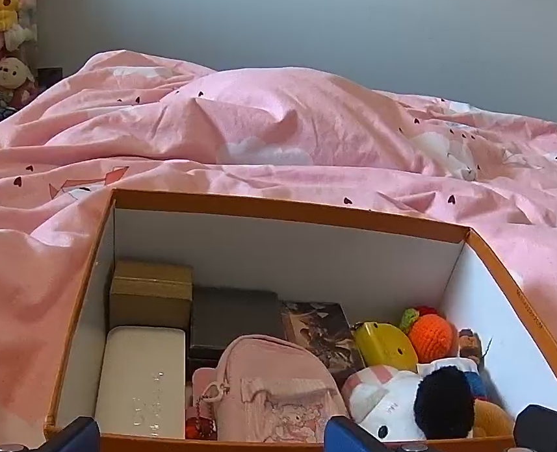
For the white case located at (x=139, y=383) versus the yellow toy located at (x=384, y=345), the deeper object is the yellow toy.
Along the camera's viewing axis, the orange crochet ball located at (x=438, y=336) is 0.379 metres out.
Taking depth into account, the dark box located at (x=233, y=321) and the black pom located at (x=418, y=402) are 0.164 metres apart.
